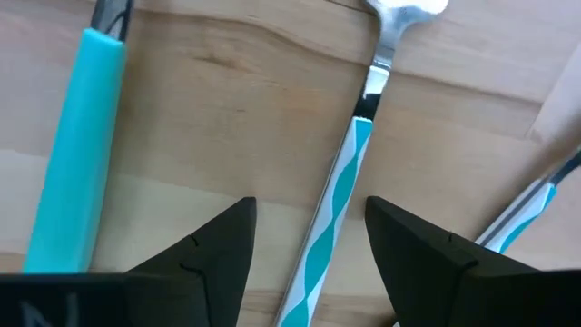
left or right for the plain teal handle at column 77, row 146
Use a full sentence.
Answer: For alignment with the plain teal handle at column 77, row 146, the direction of travel is left.
The plain teal handle at column 77, row 146 relative to the end effector axis, up/down, as seen from the wrist camera? Use a full sentence.
Answer: Measured in the wrist cam image, the plain teal handle at column 77, row 146's vertical distance from the end effector's aim line is 1.3 inches up.
